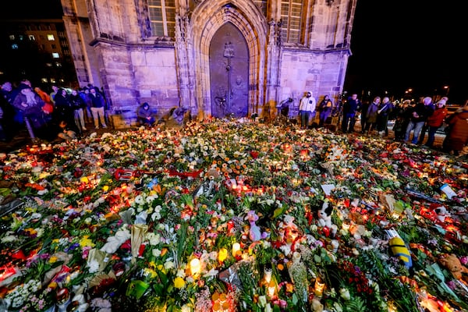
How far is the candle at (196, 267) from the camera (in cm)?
239.8
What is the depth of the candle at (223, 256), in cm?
261.9
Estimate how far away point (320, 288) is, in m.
2.197
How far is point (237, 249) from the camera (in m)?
2.683
